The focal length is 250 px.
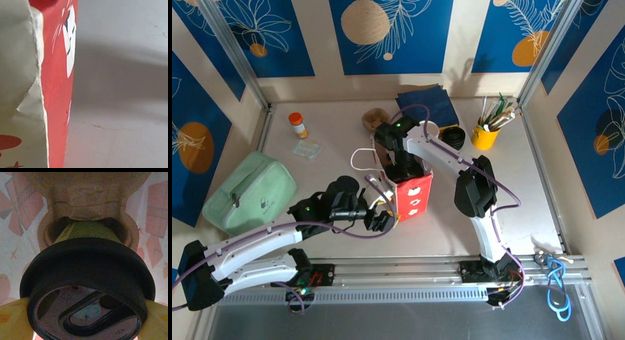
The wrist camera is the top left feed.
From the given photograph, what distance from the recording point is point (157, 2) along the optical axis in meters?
0.515

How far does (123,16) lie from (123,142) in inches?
10.07

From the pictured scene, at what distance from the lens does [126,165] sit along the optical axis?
0.975ft

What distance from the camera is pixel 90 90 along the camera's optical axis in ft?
1.167

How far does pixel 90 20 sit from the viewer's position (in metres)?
0.446

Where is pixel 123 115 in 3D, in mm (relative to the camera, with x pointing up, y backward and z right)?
(-44, -340, 56)

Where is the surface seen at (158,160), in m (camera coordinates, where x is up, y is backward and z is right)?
(-0.100, -0.306, 0.098)

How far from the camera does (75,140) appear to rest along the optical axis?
308 millimetres

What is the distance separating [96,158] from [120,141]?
4.1cm

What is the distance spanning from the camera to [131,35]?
0.440 metres

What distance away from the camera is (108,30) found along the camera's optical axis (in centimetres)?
43.8

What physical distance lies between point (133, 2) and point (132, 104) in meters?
0.246

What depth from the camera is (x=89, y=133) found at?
31.6 cm

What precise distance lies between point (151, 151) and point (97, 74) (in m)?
0.139

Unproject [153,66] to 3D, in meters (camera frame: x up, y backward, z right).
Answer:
(0.029, -0.403, 0.117)

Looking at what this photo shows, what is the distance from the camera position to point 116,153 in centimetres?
30.5

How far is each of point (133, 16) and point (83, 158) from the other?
300mm

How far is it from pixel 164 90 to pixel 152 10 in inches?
7.78
